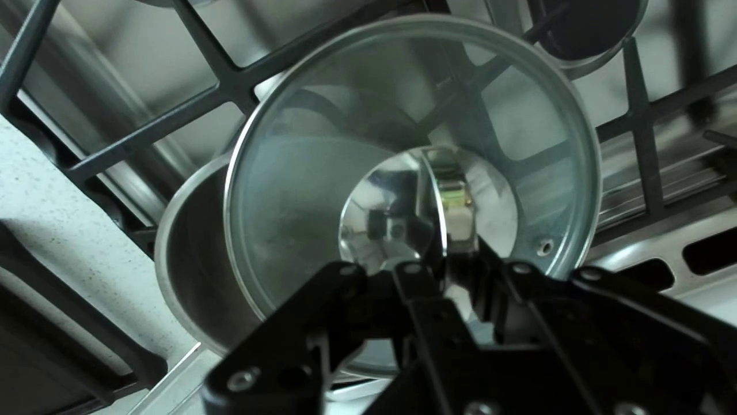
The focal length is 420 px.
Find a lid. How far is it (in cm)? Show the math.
Location: (426, 82)
Edges: (227, 180), (593, 132)
Size in the image = √((593 - 227)² + (180 - 132)²) = 369 px
Real size ≈ 16.2 cm
Distance from the camera = focal length · real size / size in the image = 420 · 16.2 / 369 = 18.4 cm
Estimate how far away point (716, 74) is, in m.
0.290
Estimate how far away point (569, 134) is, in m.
0.194
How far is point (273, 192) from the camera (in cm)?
18.9
